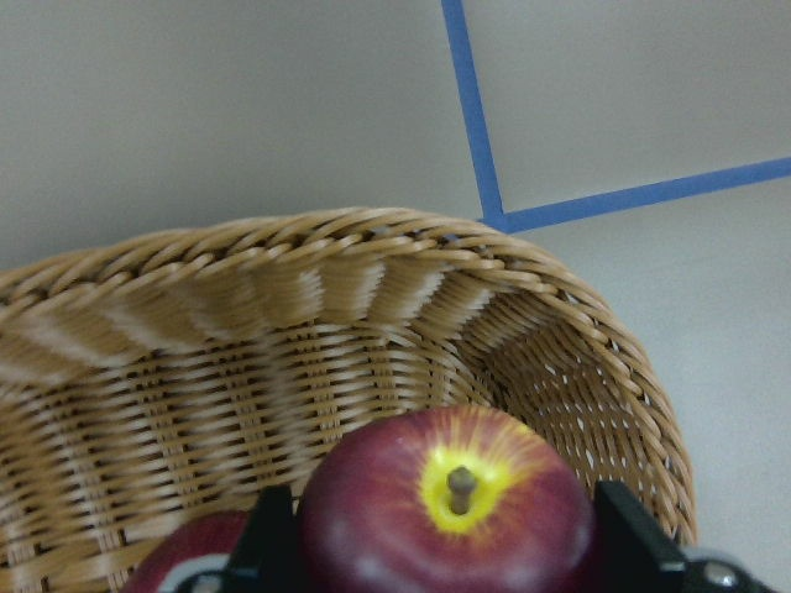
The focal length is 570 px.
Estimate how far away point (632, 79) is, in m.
0.279
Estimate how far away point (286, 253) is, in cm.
18.2
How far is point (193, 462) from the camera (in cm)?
23.7
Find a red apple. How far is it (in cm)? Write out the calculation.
Location: (443, 499)
Opposite edges: (302, 499), (588, 499)
Size in the image = 588 - 302 = 286 px
Physical size ≈ 7.0 cm
Depth = focal length · physical size / size in the image = 570 · 7.0 / 286 = 14.0 cm
